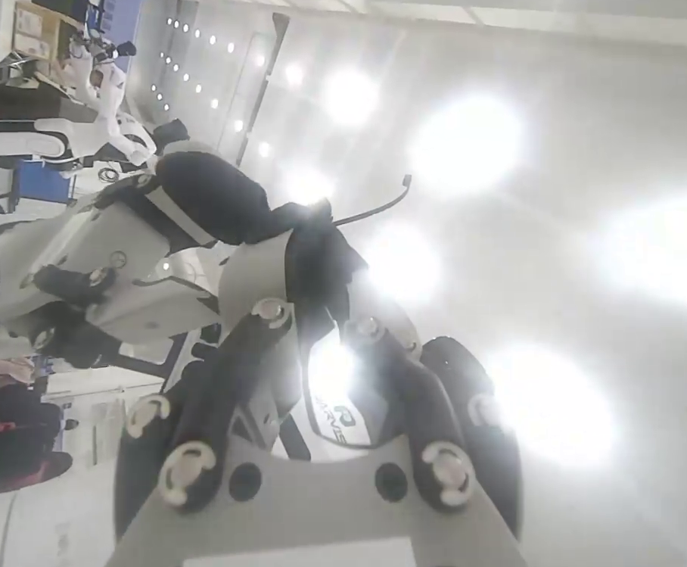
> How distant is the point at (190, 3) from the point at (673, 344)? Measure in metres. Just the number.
8.21
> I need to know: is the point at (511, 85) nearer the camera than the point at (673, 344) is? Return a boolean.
False
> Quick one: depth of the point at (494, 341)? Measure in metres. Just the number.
3.43
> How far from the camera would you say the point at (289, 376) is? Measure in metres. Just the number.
0.09
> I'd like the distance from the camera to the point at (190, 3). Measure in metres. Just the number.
5.56
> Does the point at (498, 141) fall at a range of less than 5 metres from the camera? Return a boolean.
True
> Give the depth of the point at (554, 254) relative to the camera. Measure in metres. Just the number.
3.03
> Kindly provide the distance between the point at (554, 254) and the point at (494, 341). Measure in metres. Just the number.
0.98
